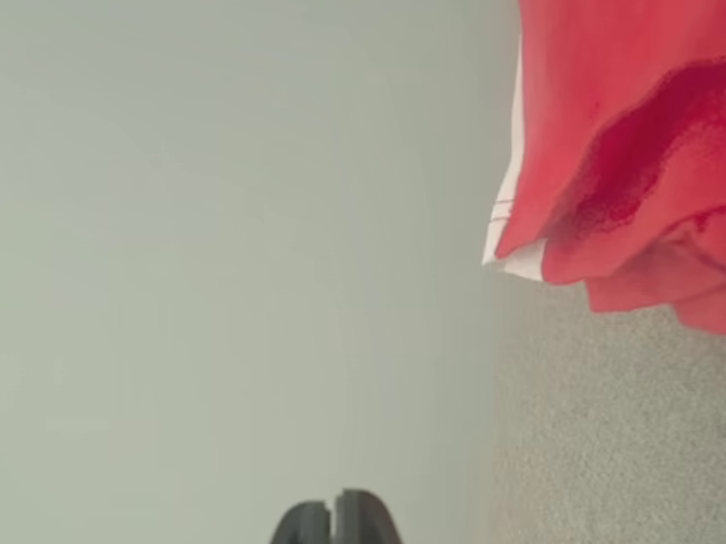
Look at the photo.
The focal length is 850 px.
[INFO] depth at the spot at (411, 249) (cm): 79
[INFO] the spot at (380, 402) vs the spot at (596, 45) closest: spot at (596, 45)
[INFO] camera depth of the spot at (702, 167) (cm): 12
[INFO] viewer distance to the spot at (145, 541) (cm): 85
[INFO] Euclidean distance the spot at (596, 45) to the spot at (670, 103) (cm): 4
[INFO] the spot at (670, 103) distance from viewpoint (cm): 13
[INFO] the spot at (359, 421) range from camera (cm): 85
